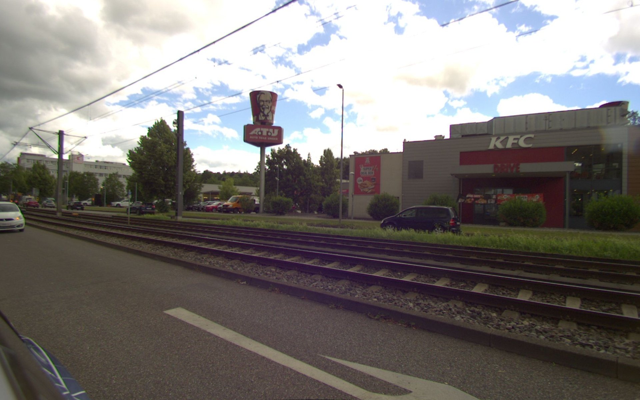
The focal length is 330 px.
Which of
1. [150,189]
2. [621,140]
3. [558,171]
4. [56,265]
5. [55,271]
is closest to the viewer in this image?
[55,271]

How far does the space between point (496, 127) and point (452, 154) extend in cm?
460

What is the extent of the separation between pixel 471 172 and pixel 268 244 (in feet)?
66.3

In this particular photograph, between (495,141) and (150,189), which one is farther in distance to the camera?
(150,189)

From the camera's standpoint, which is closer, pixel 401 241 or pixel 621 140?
pixel 401 241

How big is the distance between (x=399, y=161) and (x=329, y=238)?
73.4 feet

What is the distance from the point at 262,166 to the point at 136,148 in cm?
1708

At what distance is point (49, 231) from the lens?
16.9 m

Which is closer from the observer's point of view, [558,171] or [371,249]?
[371,249]

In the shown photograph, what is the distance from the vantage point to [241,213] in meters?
39.9

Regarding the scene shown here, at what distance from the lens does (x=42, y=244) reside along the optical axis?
12.4 m

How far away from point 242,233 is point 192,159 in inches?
1213

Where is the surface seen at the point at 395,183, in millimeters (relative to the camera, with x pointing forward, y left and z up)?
(34110, -8204, 1583)

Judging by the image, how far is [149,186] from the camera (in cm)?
4258

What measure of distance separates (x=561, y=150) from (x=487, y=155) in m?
5.40

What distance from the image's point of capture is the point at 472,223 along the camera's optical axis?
1621 centimetres

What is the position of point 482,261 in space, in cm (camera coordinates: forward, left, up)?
(797, -401, -145)

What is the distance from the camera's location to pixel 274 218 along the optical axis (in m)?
33.6

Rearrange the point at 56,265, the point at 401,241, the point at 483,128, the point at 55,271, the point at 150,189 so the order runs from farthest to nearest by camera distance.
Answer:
the point at 150,189
the point at 483,128
the point at 401,241
the point at 56,265
the point at 55,271

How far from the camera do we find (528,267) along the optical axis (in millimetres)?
7357

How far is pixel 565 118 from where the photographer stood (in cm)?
2832

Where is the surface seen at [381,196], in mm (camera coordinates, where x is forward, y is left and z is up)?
(28540, -5732, 211)

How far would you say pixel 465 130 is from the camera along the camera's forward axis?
106ft
